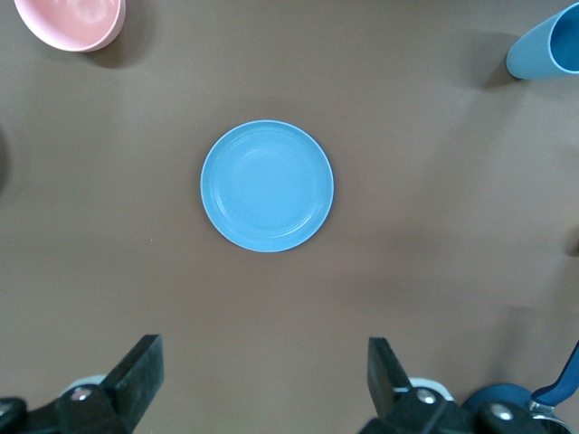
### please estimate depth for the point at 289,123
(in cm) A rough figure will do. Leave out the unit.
53

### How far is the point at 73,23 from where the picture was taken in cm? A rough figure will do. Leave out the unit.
49

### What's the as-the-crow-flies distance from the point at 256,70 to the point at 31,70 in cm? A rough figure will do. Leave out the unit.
33

